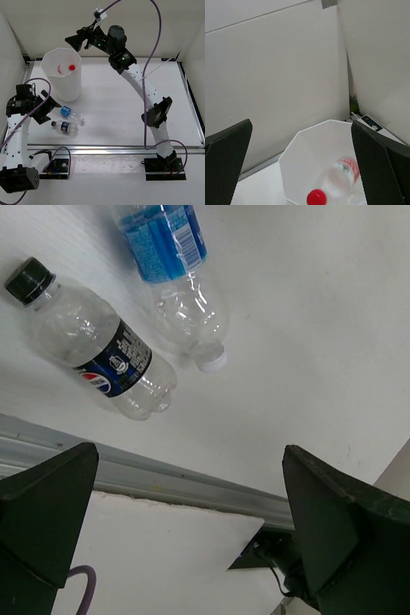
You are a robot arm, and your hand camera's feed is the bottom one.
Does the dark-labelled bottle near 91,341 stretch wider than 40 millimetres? yes
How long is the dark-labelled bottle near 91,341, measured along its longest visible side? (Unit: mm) That's around 155 millimetres.
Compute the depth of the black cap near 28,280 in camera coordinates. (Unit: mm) The black cap near 28,280 sits about 223 millimetres away.
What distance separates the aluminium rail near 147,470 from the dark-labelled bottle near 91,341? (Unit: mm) roughly 206 millimetres
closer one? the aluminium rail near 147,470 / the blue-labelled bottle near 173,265 The blue-labelled bottle, by the look of it.
